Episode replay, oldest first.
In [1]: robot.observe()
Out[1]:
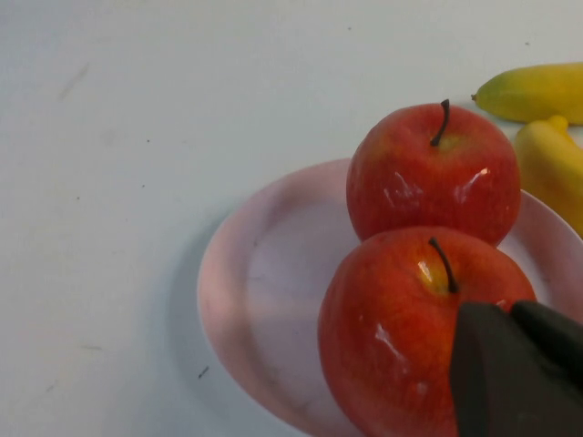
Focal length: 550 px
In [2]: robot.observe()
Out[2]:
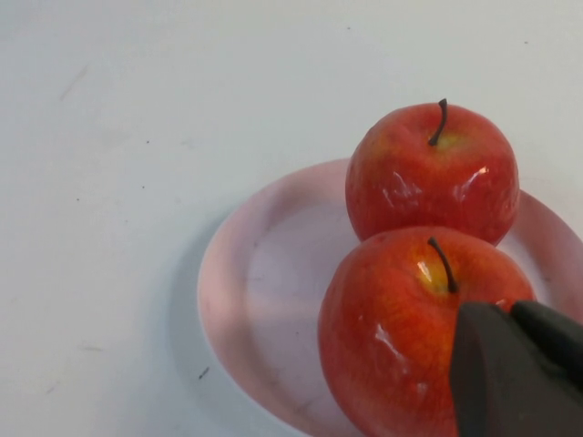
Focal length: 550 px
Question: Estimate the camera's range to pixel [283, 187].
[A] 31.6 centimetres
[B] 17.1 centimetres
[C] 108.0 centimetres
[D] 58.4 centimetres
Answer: A

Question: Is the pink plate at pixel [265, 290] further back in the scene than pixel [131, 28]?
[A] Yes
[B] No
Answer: B

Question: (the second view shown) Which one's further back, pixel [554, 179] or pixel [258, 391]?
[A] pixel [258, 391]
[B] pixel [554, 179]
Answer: B

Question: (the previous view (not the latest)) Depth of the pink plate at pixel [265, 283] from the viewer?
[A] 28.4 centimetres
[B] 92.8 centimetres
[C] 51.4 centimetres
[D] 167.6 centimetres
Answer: A

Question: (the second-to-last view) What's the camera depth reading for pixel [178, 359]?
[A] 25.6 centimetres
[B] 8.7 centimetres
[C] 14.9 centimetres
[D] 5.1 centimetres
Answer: A

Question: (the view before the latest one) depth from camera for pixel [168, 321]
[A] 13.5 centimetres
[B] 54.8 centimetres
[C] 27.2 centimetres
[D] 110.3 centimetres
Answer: C

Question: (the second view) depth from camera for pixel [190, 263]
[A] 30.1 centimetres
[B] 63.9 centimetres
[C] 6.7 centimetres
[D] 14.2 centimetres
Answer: A

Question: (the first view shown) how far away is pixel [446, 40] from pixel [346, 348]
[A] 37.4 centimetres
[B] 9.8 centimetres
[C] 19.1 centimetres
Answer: A

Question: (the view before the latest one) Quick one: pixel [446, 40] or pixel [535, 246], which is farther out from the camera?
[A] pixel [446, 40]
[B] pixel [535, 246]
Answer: A

